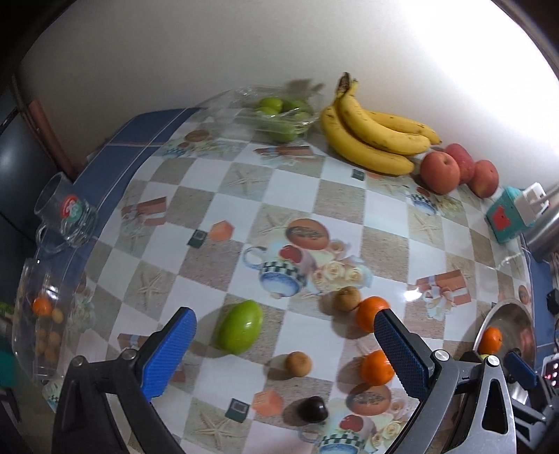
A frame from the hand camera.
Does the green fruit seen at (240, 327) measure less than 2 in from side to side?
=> yep
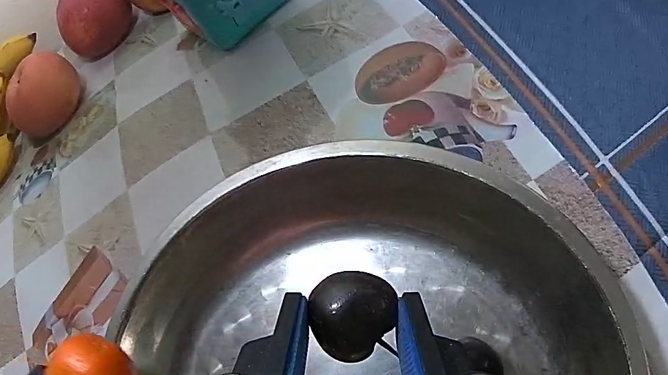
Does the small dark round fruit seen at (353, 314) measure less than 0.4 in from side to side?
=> nope
